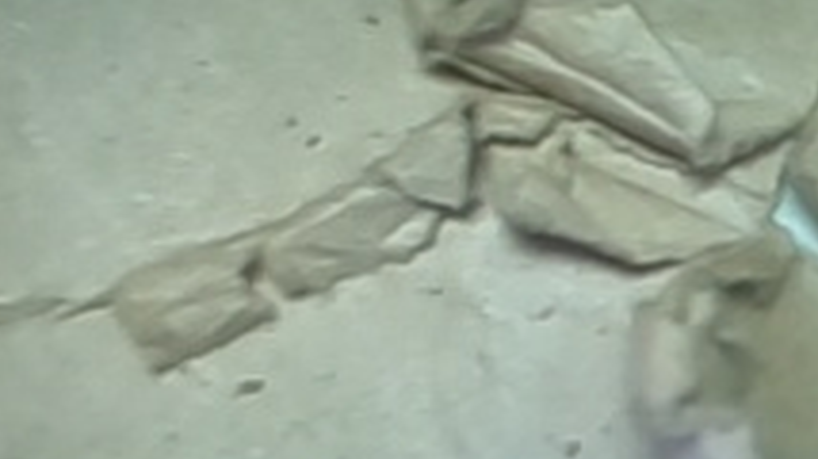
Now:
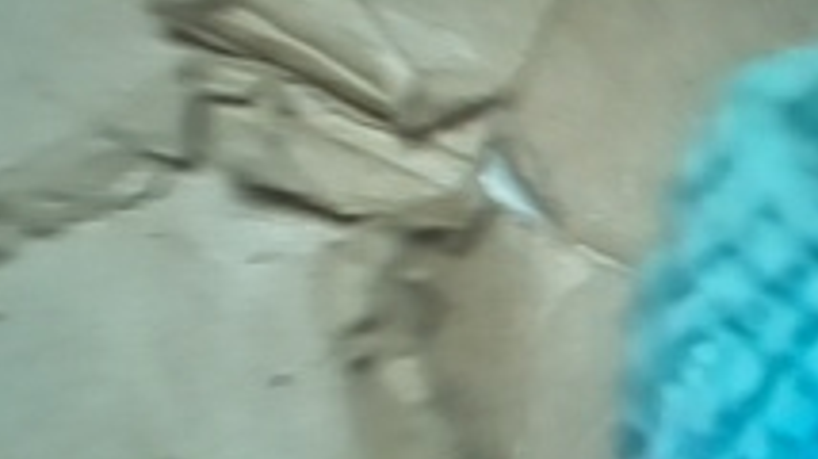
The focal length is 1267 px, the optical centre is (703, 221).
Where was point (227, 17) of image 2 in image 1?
[503, 50]
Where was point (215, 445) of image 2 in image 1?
out of view
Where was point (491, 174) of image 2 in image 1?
[786, 214]
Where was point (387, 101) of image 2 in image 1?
[682, 138]
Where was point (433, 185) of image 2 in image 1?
[730, 228]
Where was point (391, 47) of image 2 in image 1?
[686, 79]
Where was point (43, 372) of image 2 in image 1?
[319, 445]
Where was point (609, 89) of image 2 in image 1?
out of view
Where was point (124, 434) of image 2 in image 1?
out of view
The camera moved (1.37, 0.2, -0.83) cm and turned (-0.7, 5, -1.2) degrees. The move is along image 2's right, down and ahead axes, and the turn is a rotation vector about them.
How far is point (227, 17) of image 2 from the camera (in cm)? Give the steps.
Match in image 1: (503, 50)
Lens distortion: small
With the camera's turn undone = (503, 50) rotated by (0.7, -5, 1.2) degrees = (391, 26)
Shift in x = 391 − 227 = 164 px
Pixels from centre = 391 − 703 = -312 px
Depth = (focal length × move right − pixels from centre × move ahead) ÷ shift = (1267 × 1.37 − (-312) × (-0.83)) ÷ 164 = (1735.79 − 258.96) ÷ 164 = 1476.83 ÷ 164 = 9.0 cm
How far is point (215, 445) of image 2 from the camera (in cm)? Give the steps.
Match in image 1: out of view, so can't triangulate
Estimated depth ≈ 8.3 cm
